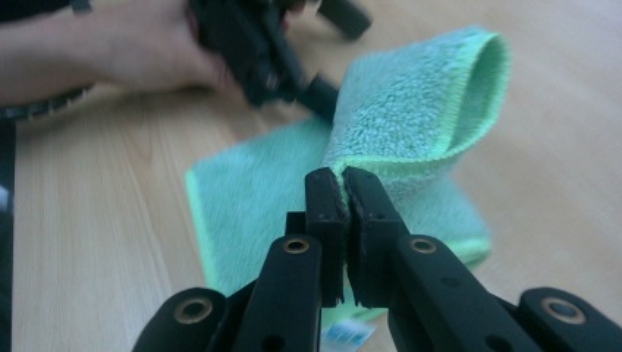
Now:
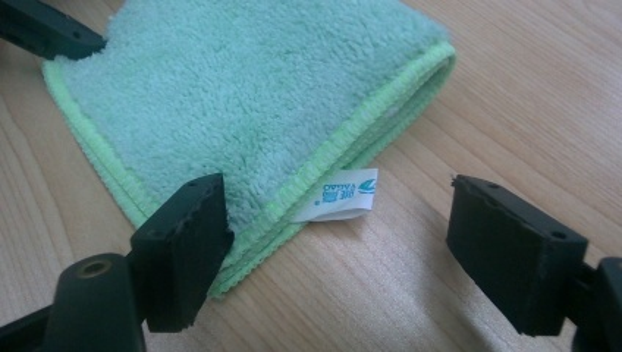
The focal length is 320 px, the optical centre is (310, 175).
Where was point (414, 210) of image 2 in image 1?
out of view
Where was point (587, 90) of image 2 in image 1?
out of view
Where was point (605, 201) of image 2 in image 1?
out of view
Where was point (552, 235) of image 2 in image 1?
on the gripper
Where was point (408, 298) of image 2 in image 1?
out of view
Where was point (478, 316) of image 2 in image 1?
out of view
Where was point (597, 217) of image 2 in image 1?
out of view
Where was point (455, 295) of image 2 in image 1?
out of view
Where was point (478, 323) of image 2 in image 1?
out of view
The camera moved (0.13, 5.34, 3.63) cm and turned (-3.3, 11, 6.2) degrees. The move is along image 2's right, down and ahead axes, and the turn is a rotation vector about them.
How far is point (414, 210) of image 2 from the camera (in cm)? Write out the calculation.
In image 1: out of view, so can't triangulate
Depth ~ 11.2 cm
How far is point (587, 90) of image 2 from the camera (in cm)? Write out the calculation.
In image 1: out of view, so can't triangulate
Depth ~ 13.3 cm
